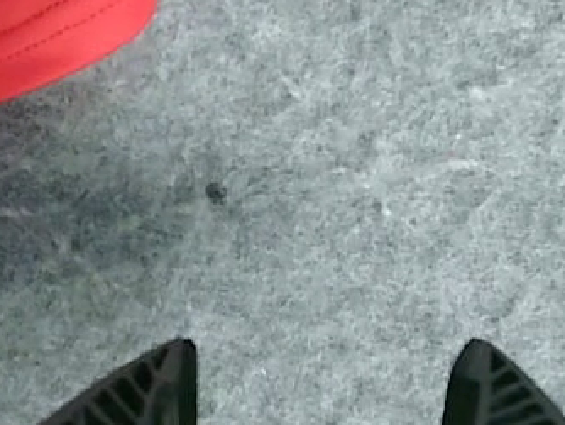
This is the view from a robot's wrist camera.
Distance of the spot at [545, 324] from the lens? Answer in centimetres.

Approximately 19.9 cm.

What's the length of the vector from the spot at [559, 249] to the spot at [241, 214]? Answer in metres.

Approximately 0.083 m.

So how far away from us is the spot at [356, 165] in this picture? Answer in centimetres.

Approximately 20.6 cm.

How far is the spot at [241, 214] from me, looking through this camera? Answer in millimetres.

Approximately 205 mm.

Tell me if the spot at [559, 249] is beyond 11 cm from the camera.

Yes.

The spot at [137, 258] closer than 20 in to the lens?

Yes.

